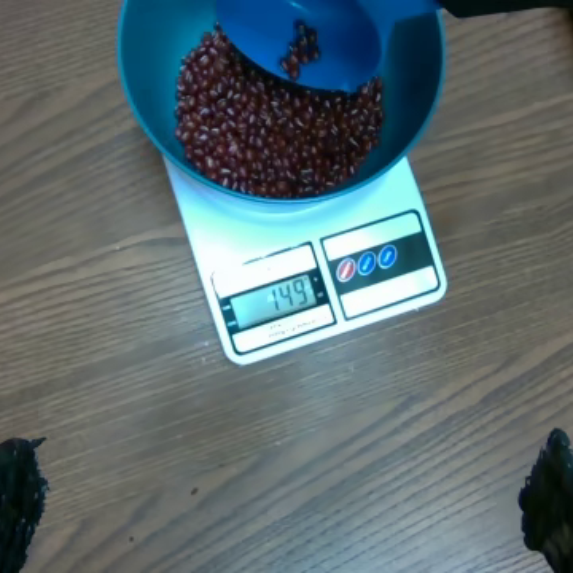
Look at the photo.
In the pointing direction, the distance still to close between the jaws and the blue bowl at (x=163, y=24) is 0.257 metres.
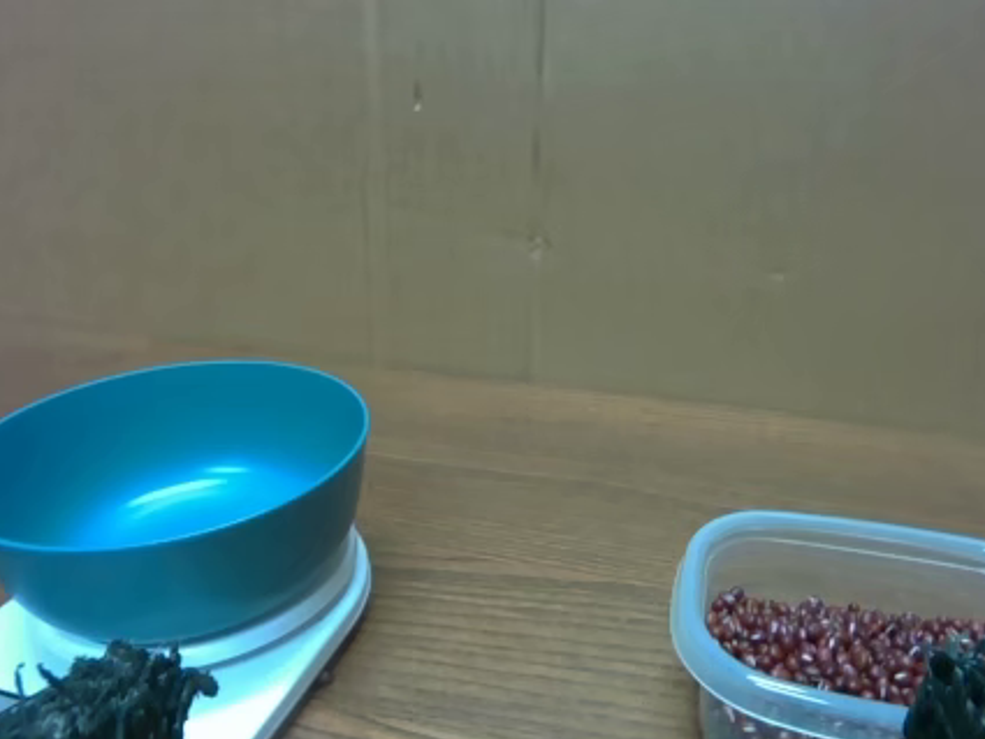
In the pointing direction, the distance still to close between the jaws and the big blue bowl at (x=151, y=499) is 0.261 metres.
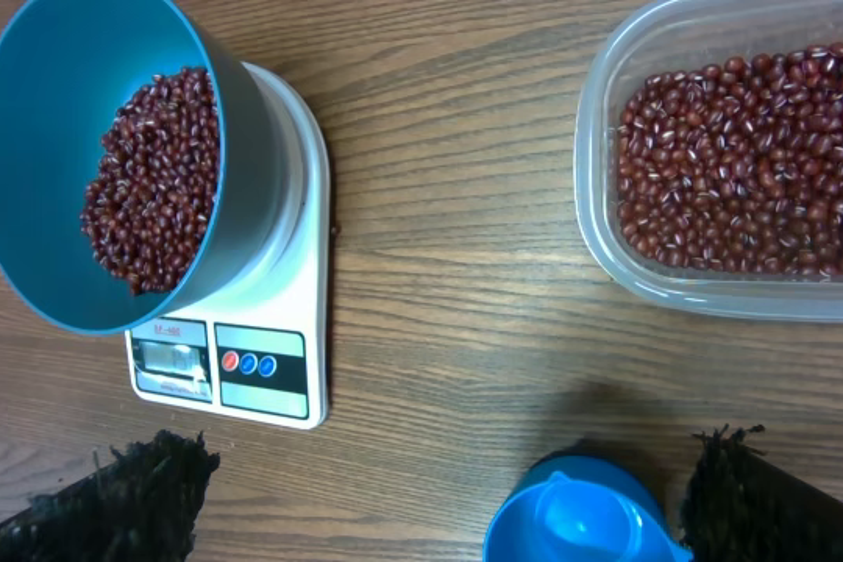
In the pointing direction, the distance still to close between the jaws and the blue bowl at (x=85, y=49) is 0.224 metres.
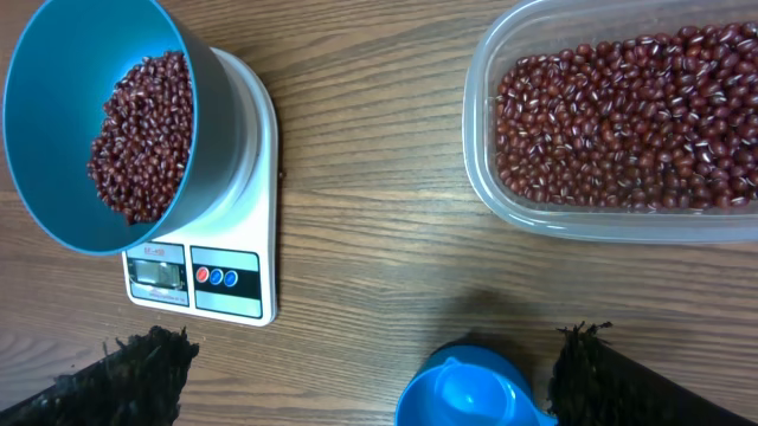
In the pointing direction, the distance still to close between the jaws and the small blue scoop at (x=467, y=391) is 0.118 metres.
